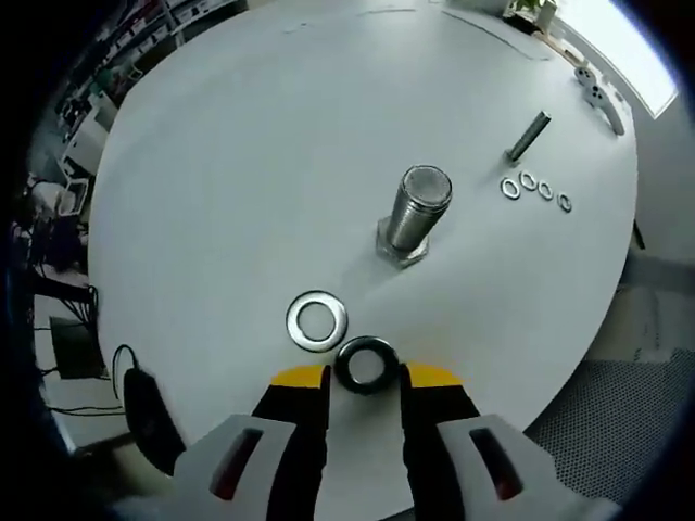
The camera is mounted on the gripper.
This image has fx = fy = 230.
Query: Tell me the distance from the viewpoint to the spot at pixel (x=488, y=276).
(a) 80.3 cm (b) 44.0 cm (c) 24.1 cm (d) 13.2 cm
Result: (d) 13.2 cm
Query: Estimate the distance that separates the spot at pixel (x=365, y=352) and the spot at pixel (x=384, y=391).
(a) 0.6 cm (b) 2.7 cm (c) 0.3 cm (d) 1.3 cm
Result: (b) 2.7 cm
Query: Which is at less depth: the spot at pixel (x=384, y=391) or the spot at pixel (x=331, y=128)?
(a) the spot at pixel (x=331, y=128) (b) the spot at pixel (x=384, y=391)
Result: (b) the spot at pixel (x=384, y=391)
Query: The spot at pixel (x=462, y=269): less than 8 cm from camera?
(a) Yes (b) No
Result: (b) No
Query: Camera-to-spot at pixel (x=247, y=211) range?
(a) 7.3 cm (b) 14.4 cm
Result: (b) 14.4 cm
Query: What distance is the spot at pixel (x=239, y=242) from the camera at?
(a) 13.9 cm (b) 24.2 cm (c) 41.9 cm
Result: (a) 13.9 cm
